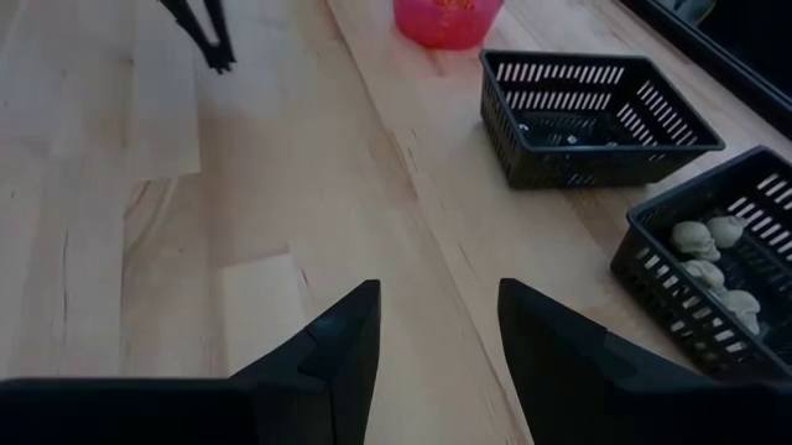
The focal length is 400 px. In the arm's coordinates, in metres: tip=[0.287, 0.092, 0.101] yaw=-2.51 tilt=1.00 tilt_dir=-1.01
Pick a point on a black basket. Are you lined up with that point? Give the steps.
Black basket: pixel (592, 124)
Going straight down, the gripper lands at: (393, 398)
Offset right in the picture ≈ 0.172 m
Offset up in the picture ≈ 0.232 m
Picture right, in the arm's axes = (cos(yaw), sin(yaw)) = (cos(-2.51), sin(-2.51)) = (-0.807, -0.590)
Picture up, in the arm's axes = (-sin(yaw), cos(yaw)) = (0.590, -0.807)
Move = offset right × picture right + offset up × picture up = 0.172 × (-0.807, -0.590) + 0.232 × (0.590, -0.807) = (-0.002, -0.289) m
Target = tip + move = (0.287, 0.092) + (-0.002, -0.289) = (0.285, -0.197) m
Length of the move = √((-0.002)² + (-0.289)²) = 0.289 m
Lined up (within 0.02 m)? 0.289 ≥ 0.02, so no
